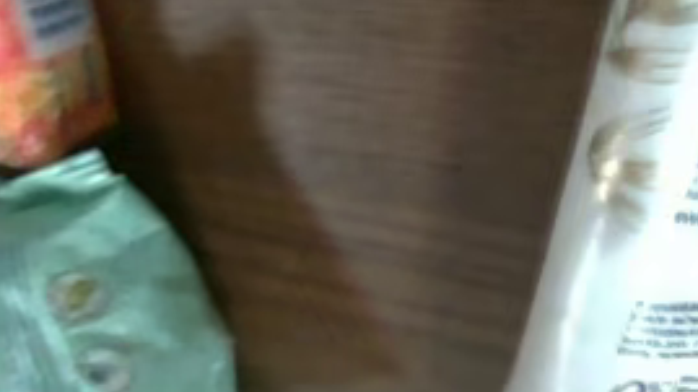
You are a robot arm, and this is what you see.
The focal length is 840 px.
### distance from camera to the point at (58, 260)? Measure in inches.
Approximately 7.4 in

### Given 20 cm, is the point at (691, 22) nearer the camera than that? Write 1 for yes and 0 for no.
1

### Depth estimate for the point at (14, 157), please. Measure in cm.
Approximately 19.6 cm

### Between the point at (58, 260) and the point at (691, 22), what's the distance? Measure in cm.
Approximately 14.4 cm

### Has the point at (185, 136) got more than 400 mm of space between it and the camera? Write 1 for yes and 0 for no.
0

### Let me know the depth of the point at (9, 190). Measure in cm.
Approximately 19.5 cm

